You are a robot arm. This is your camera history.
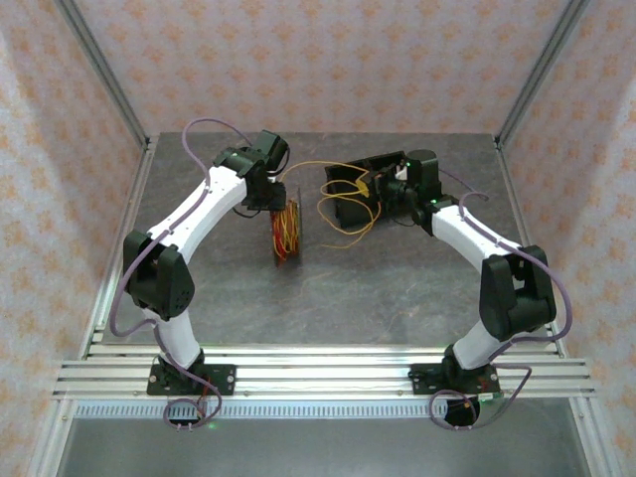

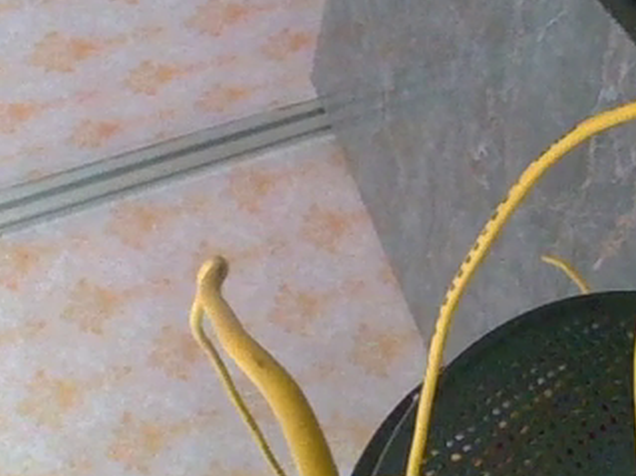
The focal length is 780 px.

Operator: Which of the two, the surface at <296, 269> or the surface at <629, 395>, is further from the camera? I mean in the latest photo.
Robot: The surface at <296, 269> is deeper.
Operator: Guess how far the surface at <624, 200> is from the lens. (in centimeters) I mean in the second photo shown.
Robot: I'd estimate 34.9 cm.
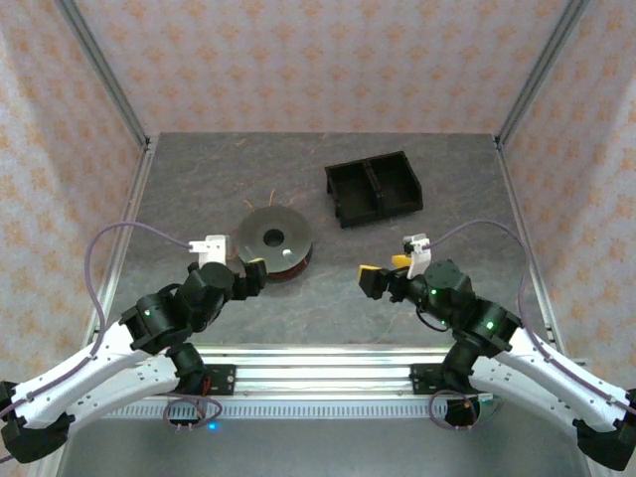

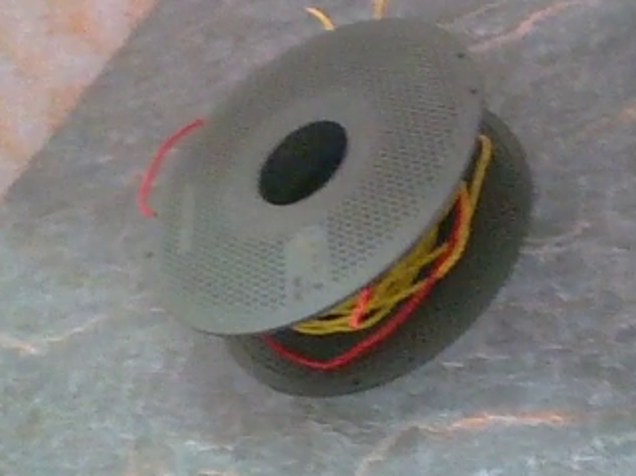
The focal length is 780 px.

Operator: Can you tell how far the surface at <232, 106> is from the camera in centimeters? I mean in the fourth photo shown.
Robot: It's 46.3 cm away.
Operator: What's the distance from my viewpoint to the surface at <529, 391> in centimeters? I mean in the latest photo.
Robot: 33.0 cm from the camera.
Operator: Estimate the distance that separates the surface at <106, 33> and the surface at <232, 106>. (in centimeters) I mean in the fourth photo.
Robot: Estimated: 45.0 cm.
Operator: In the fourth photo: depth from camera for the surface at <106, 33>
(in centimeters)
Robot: The camera is 85.3 cm from the surface at <106, 33>.
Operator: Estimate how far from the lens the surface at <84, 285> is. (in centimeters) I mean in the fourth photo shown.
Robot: I'd say 56.7 cm.
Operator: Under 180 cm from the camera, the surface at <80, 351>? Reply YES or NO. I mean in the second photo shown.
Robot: YES.
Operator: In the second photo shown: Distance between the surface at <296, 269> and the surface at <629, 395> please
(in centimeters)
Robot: About 60.1 cm, straight-line.
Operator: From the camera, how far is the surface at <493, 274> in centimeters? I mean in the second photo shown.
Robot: Maybe 52.7 cm.
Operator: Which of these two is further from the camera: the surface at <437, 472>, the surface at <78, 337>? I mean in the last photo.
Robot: I'd go with the surface at <78, 337>.
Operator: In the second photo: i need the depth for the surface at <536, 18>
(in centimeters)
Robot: Approximately 37.0 cm.
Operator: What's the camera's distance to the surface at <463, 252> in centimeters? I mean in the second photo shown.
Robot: Close to 56.6 cm.
